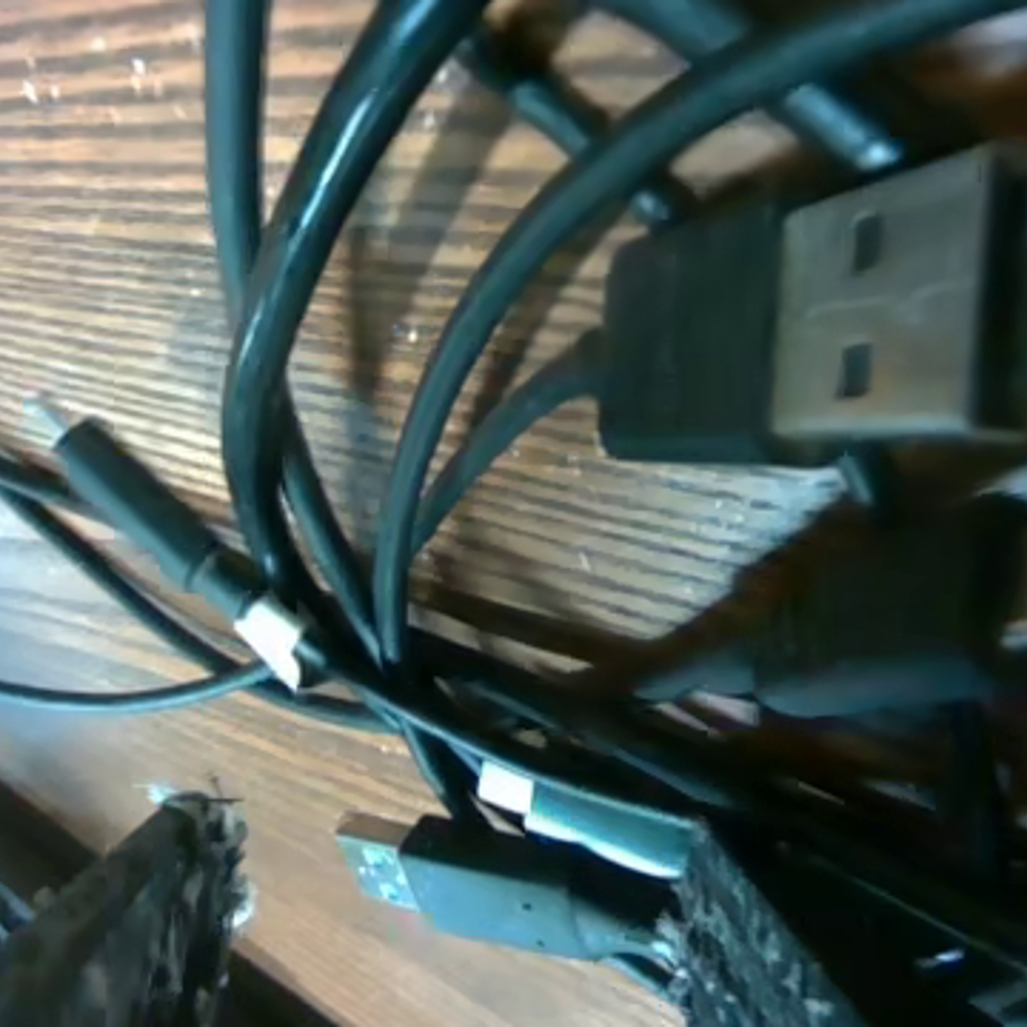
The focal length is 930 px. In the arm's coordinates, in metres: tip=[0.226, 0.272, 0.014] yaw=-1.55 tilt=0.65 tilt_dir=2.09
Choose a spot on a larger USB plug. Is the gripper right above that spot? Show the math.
Larger USB plug: pixel (854, 280)
Where the gripper would land: (556, 729)
Offset right in the picture ~ 0.017 m
Offset up in the picture ~ 0.063 m
Picture right, in the arm's axes = (cos(yaw), sin(yaw)) = (cos(-1.55), sin(-1.55)) = (0.021, -1.000)
Picture up, in the arm's axes = (-sin(yaw), cos(yaw)) = (1.000, 0.021)
Move = offset right * picture right + offset up * picture up = 0.017 * (0.021, -1.000) + 0.063 * (1.000, 0.021) = (0.063, -0.016) m
New position = tip + move = (0.226, 0.272) + (0.063, -0.016) = (0.289, 0.256) m
Distance to move = sqrt(0.063**2 + (-0.016)**2) = 0.065 m
Lined up (within 0.02 m)? 0.065 >= 0.02, so no
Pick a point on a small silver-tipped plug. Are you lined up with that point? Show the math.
Small silver-tipped plug: pixel (486, 885)
Where the gripper would land: (556, 729)
Offset right in the picture ~ -0.006 m
Offset up in the picture ~ -0.033 m
Picture right, in the arm's axes = (cos(yaw), sin(yaw)) = (cos(-1.55), sin(-1.55)) = (0.021, -1.000)
Picture up, in the arm's axes = (-sin(yaw), cos(yaw)) = (1.000, 0.021)
Move = offset right * picture right + offset up * picture up = -0.006 * (0.021, -1.000) + (-0.033) * (1.000, 0.021) = (-0.033, 0.005) m
New position = tip + move = (0.226, 0.272) + (-0.033, 0.005) = (0.193, 0.277) m
Distance to move = sqrt((-0.033)**2 + 0.005**2) = 0.033 m
Lined up (within 0.02 m)? 0.033 >= 0.02, so no
